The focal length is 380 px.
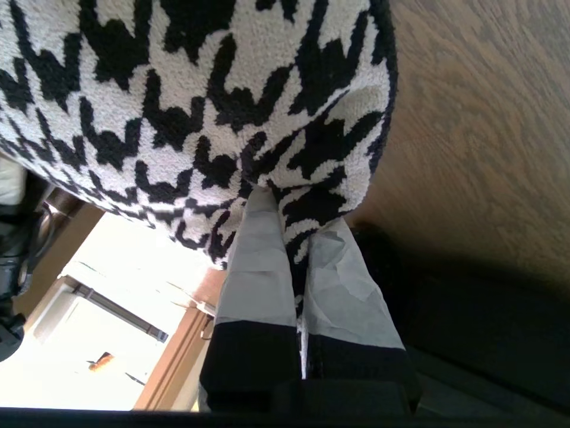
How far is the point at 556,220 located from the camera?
0.417 meters

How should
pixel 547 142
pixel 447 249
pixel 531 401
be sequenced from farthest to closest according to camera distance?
pixel 447 249, pixel 531 401, pixel 547 142

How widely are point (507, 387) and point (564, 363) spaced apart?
72mm

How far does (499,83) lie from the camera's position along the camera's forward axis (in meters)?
0.316

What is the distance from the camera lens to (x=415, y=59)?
1.067 ft

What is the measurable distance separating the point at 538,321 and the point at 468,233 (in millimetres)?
127

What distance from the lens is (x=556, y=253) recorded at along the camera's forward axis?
1.495 ft

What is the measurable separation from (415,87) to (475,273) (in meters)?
0.319

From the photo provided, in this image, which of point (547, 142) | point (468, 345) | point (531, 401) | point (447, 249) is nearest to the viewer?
point (547, 142)

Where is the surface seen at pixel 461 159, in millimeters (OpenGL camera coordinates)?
(176, 55, -397)

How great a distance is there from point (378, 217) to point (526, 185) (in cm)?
18.5

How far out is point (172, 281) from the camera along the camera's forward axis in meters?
1.334

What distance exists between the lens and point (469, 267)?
1.801ft

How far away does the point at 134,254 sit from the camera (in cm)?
126.0

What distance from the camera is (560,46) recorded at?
278mm

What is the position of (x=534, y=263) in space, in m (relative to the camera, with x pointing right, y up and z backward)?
(0.300, -0.060, -0.485)

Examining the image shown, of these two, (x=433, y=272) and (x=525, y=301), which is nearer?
(x=525, y=301)

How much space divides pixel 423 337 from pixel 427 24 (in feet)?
1.182

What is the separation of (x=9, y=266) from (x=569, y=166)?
0.546 metres

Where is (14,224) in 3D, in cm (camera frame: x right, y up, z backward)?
(-26.1, -1.1, -34.5)

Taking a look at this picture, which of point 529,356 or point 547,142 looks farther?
point 529,356

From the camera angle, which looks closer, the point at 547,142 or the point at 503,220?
the point at 547,142

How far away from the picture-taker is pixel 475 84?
324 mm
